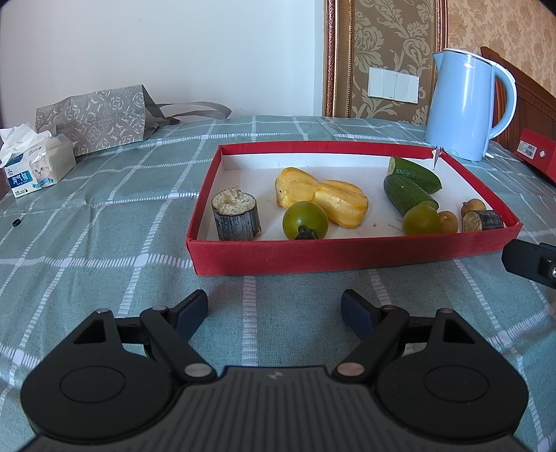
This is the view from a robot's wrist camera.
- Is the blue kettle seen at column 466, row 104 out past 8 inches from the camera? Return a boolean.
- true
- ok so the sugarcane stub seen at column 236, row 217 and the grey paper bag seen at column 97, row 118, which one is further away from the camera in this shot
- the grey paper bag
- Tell me the distance from the viewpoint to the green tomato seen at column 305, row 220. In inches, please. A rough figure will do.
- 7 inches
- Is it the surface at column 192, row 110 or the checked green cloth seen at column 104, row 243 that's farther from the camera?
- the surface at column 192, row 110
- How far away from the viewer does the red tray seen at column 348, row 255 sit (inches)? A rough figure will do.
- 7 inches
- What depth does the camera see the surface at column 328, row 286 at (inches)? A rough figure will do.
- 7 inches
- What's the range from the camera to the surface at column 231, row 358 (inches)? A rough figure will do.
- 5 inches
- Estimate, in the real 3D scene, the distance from the grey paper bag seen at column 97, row 118 to the green tomato seen at column 305, row 220. In inches, please. A rough figure will do.
- 19 inches
